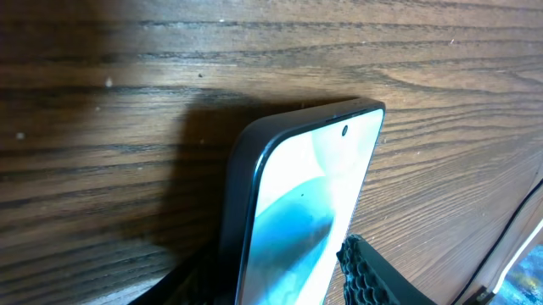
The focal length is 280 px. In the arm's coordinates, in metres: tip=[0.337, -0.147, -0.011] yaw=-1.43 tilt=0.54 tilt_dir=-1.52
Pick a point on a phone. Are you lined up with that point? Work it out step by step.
Phone: pixel (300, 158)
Spot straight below the gripper: (269, 250)
Offset right in the image: about 0.005 m
Offset up in the image: about 0.040 m
Image right, in the arm's axes = (cos(yaw), sin(yaw)) = (cos(-1.43), sin(-1.43)) = (0.140, -0.990)
Image up, in the arm's axes = (-sin(yaw), cos(yaw)) = (0.990, 0.140)
Move = offset right * image right + offset up * image up = 0.005 * (0.140, -0.990) + 0.040 * (0.990, 0.140) = (0.040, 0.001) m
Target = tip + move = (0.337, -0.147) + (0.040, 0.001) = (0.377, -0.146) m
Distance to move = sqrt(0.040^2 + 0.001^2) = 0.040 m
Lined up (within 0.02 m)? 0.040 >= 0.02, so no
